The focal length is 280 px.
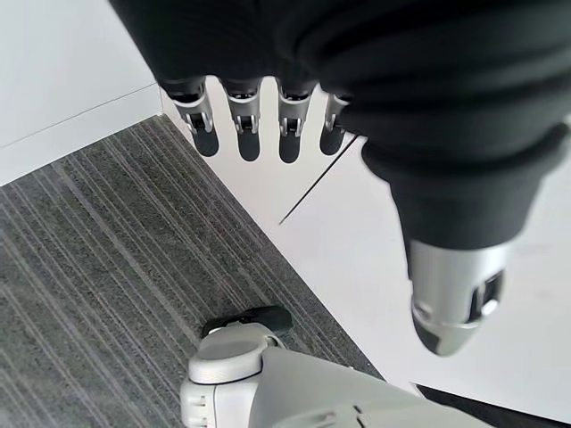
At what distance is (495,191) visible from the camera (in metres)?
0.06

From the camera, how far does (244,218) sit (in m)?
0.70

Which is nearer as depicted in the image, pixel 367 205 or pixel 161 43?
pixel 161 43

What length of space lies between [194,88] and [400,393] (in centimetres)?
16.5

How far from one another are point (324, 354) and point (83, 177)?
2.263ft

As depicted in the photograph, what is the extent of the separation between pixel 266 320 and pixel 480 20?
0.63 meters

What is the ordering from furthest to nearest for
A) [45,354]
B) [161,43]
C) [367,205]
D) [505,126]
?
[45,354] → [367,205] → [161,43] → [505,126]

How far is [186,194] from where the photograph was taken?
2.241 ft

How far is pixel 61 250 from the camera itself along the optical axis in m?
0.59

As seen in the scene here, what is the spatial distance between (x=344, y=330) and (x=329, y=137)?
60.4 centimetres

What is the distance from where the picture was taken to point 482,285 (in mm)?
78

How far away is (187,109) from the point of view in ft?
0.41

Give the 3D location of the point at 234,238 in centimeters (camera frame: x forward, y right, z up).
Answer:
(67.9, -14.1, -2.1)

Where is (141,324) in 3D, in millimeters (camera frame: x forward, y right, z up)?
(584, -316, -198)

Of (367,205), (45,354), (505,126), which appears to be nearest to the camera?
(505,126)

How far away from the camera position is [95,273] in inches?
23.24

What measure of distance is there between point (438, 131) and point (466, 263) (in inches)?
1.49

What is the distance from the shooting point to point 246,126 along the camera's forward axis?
0.570 feet

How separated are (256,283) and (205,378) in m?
0.40

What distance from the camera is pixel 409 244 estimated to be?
0.268 feet

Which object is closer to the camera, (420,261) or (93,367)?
(420,261)

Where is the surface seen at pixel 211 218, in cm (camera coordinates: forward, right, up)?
(68.1, -19.9, 2.9)
